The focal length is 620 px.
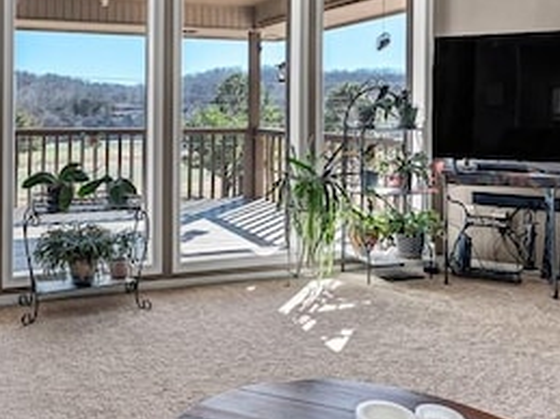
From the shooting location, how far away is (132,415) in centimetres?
237

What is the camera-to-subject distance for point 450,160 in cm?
451

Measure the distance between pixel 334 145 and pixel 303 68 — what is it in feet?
1.93

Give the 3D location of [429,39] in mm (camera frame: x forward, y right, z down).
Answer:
(4753, 1064, -1264)

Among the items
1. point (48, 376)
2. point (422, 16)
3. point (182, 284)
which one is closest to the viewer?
point (48, 376)

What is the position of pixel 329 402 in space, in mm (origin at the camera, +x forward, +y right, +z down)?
(1661, 101, 457)

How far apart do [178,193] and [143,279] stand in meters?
0.58

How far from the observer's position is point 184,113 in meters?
3.95

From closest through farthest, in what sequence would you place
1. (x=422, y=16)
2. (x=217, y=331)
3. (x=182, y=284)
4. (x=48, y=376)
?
(x=48, y=376) < (x=217, y=331) < (x=182, y=284) < (x=422, y=16)

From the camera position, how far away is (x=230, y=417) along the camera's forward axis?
1.54m

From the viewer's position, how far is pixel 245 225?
15.1 feet

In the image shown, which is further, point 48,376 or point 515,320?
point 515,320

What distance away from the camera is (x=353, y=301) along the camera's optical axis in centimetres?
397

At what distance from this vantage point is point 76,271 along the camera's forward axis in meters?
3.34

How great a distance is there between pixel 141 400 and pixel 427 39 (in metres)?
3.42

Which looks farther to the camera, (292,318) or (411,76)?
(411,76)

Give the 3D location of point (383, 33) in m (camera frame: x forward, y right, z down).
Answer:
(4.70, 0.74, -1.31)

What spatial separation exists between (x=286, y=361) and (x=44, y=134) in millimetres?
1886

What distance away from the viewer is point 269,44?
4.29m

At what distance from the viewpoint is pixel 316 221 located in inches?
161

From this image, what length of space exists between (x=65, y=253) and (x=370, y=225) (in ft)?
6.63

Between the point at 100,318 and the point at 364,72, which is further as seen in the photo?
the point at 364,72

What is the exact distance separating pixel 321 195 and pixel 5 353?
209 centimetres
